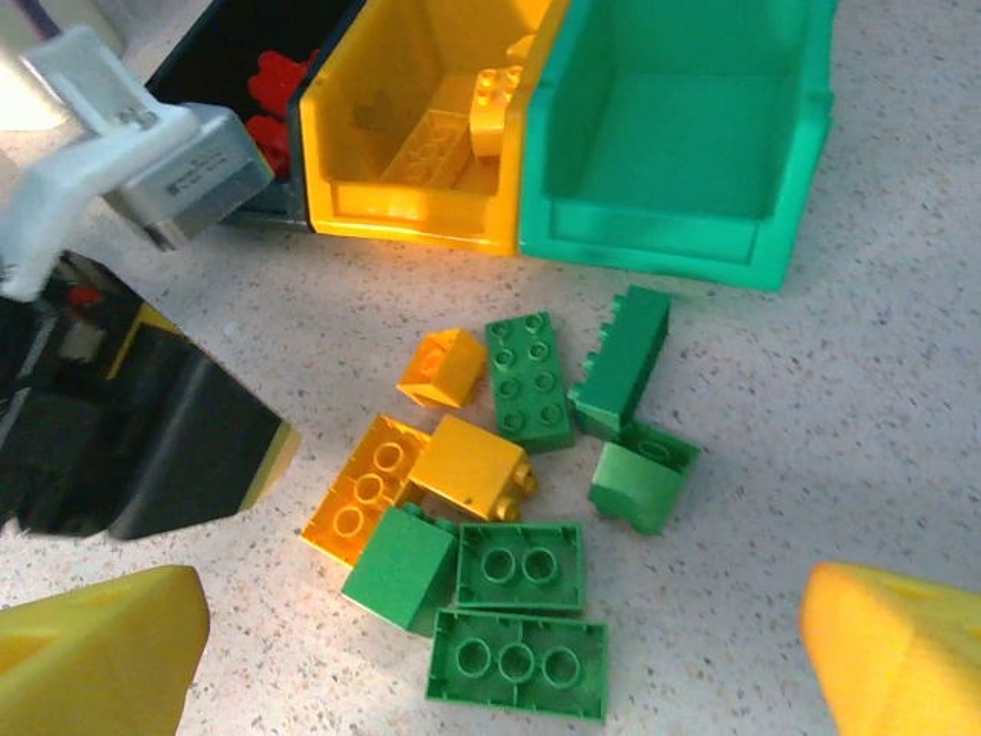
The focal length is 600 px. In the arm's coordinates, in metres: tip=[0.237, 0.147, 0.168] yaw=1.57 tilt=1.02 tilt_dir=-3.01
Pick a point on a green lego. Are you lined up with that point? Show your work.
Green lego: at (495, 660)
Going straight down, the gripper lands at: (583, 674)
Error right in the image ≈ -0.032 m
Error up in the image ≈ 0.006 m
Image right, in the arm's axes = (cos(yaw), sin(yaw)) = (cos(1.57), sin(1.57)) = (0.001, 1.000)
Image up, in the arm's axes = (-sin(yaw), cos(yaw)) = (-1.000, 0.001)
Move = error right × image right + error up × image up = -0.032 × (0.001, 1.000) + 0.006 × (-1.000, 0.001) = (-0.006, -0.032) m
Goal = tip + move = (0.237, 0.147) + (-0.006, -0.032) = (0.231, 0.115) m
Length of the move = √((-0.006)² + (-0.032)²) = 0.033 m
Lined up (within 0.02 m)? 0.033 ≥ 0.02, so no
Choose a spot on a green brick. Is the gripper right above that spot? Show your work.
Green brick: at (515, 566)
Going straight down, the gripper lands at: (583, 674)
Error right in the image ≈ -0.022 m
Error up in the image ≈ 0.038 m
Image right, in the arm's axes = (cos(yaw), sin(yaw)) = (cos(1.57), sin(1.57)) = (0.001, 1.000)
Image up, in the arm's axes = (-sin(yaw), cos(yaw)) = (-1.000, 0.001)
Move = error right × image right + error up × image up = -0.022 × (0.001, 1.000) + 0.038 × (-1.000, 0.001) = (-0.038, -0.022) m
Goal = tip + move = (0.237, 0.147) + (-0.038, -0.022) = (0.199, 0.125) m
Length of the move = √((-0.038)² + (-0.022)²) = 0.044 m
Lined up (within 0.02 m)? 0.044 ≥ 0.02, so no
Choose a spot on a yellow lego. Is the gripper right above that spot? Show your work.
Yellow lego: at (468, 466)
Going straight down, the gripper lands at: (583, 674)
Error right in the image ≈ -0.039 m
Error up in the image ≈ 0.076 m
Image right, in the arm's axes = (cos(yaw), sin(yaw)) = (cos(1.57), sin(1.57)) = (0.001, 1.000)
Image up, in the arm's axes = (-sin(yaw), cos(yaw)) = (-1.000, 0.001)
Move = error right × image right + error up × image up = -0.039 × (0.001, 1.000) + 0.076 × (-1.000, 0.001) = (-0.076, -0.039) m
Goal = tip + move = (0.237, 0.147) + (-0.076, -0.039) = (0.161, 0.108) m
Length of the move = √((-0.076)² + (-0.039)²) = 0.085 m
Lined up (within 0.02 m)? 0.085 ≥ 0.02, so no
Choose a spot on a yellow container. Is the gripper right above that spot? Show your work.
Yellow container: at (393, 169)
Going straight down, the gripper lands at: (583, 674)
Error right in the image ≈ -0.088 m
Error up in the image ≈ 0.264 m
Image right, in the arm's axes = (cos(yaw), sin(yaw)) = (cos(1.57), sin(1.57)) = (0.001, 1.000)
Image up, in the arm's axes = (-sin(yaw), cos(yaw)) = (-1.000, 0.001)
Move = error right × image right + error up × image up = -0.088 × (0.001, 1.000) + 0.264 × (-1.000, 0.001) = (-0.264, -0.088) m
Goal = tip + move = (0.237, 0.147) + (-0.264, -0.088) = (-0.027, 0.059) m
Length of the move = √((-0.264)² + (-0.088)²) = 0.278 m
Lined up (within 0.02 m)? 0.278 ≥ 0.02, so no
